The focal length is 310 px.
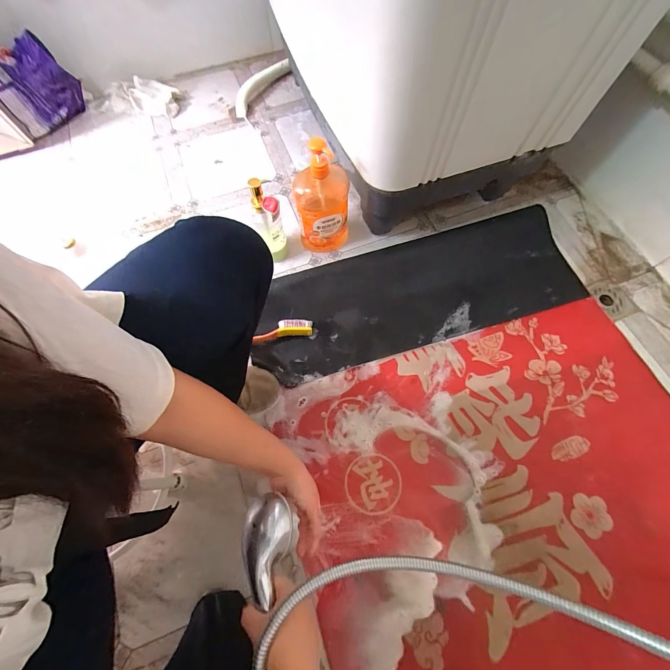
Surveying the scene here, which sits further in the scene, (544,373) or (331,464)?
(544,373)

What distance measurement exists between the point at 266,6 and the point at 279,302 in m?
0.943

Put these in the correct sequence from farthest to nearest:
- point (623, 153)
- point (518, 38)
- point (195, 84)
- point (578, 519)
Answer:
point (195, 84)
point (623, 153)
point (578, 519)
point (518, 38)

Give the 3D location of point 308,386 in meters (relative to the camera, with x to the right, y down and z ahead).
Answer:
(-0.058, 0.111, 0.665)

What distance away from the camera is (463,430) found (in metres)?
0.630

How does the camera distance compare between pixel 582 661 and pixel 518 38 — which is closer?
pixel 518 38

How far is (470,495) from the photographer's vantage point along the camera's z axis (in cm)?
58.6

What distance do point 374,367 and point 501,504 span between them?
13.65 inches

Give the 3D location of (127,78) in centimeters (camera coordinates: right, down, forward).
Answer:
(-68.7, -85.1, 103.4)

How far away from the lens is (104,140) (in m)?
0.990

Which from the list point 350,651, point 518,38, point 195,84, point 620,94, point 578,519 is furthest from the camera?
point 195,84

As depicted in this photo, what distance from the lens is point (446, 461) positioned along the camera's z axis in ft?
1.995

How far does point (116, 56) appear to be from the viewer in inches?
39.78

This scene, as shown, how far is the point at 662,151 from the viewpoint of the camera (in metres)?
0.677

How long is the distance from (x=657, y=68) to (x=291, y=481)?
1.007m

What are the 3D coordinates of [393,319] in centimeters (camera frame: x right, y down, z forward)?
(13.4, -3.7, 71.6)

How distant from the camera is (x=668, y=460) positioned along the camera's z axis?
599 millimetres

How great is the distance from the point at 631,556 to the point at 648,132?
0.863m

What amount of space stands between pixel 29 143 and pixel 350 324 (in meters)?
1.105

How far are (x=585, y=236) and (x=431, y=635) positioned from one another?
37.74 inches

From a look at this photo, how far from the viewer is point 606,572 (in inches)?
20.67

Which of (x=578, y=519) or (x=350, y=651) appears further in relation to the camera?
(x=578, y=519)

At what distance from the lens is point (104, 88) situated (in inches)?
41.48
